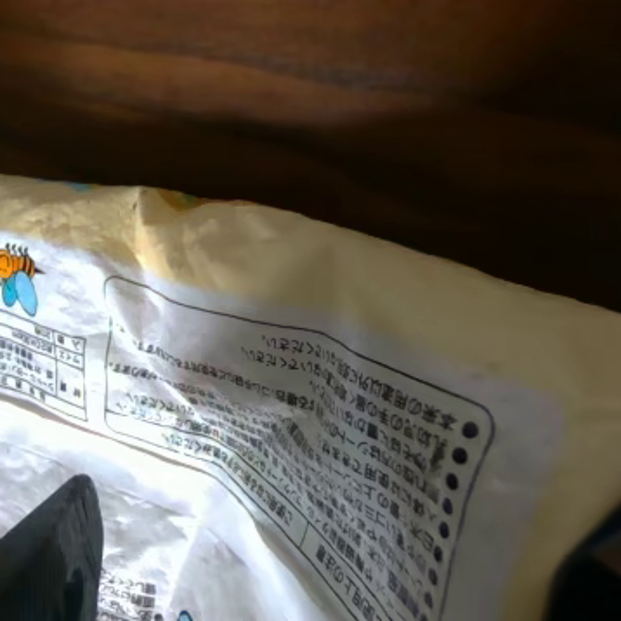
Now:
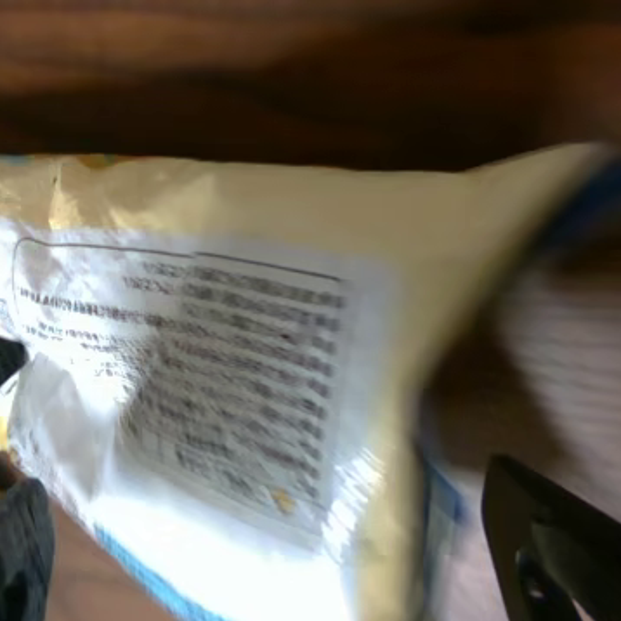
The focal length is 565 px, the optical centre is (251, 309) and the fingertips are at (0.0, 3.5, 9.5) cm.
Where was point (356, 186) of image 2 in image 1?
[507, 300]
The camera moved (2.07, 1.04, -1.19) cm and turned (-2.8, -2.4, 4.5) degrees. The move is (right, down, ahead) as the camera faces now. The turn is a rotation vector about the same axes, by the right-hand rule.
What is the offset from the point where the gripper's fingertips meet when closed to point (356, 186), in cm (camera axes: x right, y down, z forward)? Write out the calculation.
In image 1: (507, 300)
Lens distortion: small
Without the rotation = (507, 300) rotated by (2.8, 2.4, -4.5) degrees = (534, 250)
Disparity in x = 534 − 356 = 178 px
Pixels from centre = 534 − 251 = 283 px
Depth = (focal length × move right − pixels from centre × move ahead) ÷ disparity = (565 × 2.07 − 283 × (-1.19)) ÷ 178 = (1169.55 − (-336.77)) ÷ 178 = 1506.32 ÷ 178 = 8.5 cm
Right of the camera = (x − centre x) × depth ÷ focal length = (356 − 251) × 8.5 ÷ 565 = 1.6 cm
Down from the camera = (y − centre y) × depth ÷ focal length = (186 − 309) × 8.5 ÷ 565 = -1.9 cm
Offset = (right, down, depth) − fingertips = (1.6, -1.9, 8.5) − (0.0, 3.5, 9.5) = (1.6, -5.4, -1.0) cm
Would closing now pinch that exact spot? no
